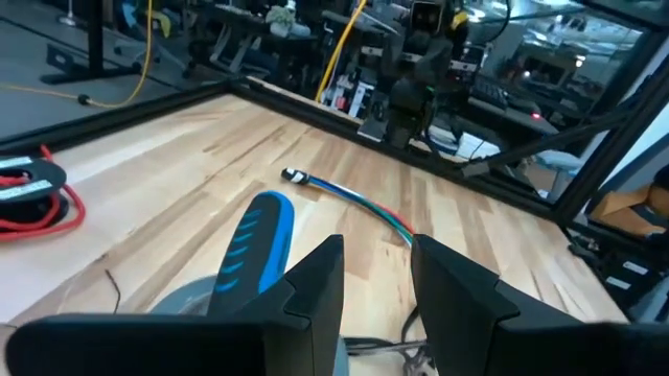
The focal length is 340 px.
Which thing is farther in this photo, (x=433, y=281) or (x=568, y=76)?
(x=568, y=76)

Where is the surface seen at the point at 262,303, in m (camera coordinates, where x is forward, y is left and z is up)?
(0.062, 0.014, -0.021)

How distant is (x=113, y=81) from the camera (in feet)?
8.160

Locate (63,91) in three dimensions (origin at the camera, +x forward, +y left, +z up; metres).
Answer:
(2.095, 1.719, 0.626)

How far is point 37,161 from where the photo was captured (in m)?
0.285

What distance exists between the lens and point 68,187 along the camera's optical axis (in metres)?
0.317

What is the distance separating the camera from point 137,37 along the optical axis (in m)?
3.118

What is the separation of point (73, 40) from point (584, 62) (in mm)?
4656

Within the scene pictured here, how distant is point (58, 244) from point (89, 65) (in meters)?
2.854

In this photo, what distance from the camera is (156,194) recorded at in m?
0.357

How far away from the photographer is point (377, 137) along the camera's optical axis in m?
0.695

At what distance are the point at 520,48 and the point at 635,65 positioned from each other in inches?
37.83

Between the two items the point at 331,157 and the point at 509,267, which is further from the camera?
the point at 331,157

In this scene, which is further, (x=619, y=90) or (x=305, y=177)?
(x=619, y=90)

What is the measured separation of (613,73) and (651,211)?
2656mm

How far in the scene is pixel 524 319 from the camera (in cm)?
5.6

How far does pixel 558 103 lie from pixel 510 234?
11.653ft

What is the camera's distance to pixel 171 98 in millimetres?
546

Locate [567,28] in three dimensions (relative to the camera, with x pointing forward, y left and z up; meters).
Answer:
(3.211, -2.198, 1.561)

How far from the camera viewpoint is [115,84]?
2.466 metres

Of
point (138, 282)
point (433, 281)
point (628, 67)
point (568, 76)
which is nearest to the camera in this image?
point (433, 281)

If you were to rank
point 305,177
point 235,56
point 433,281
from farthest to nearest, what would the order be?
point 235,56
point 305,177
point 433,281

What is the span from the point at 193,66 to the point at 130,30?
0.640 meters
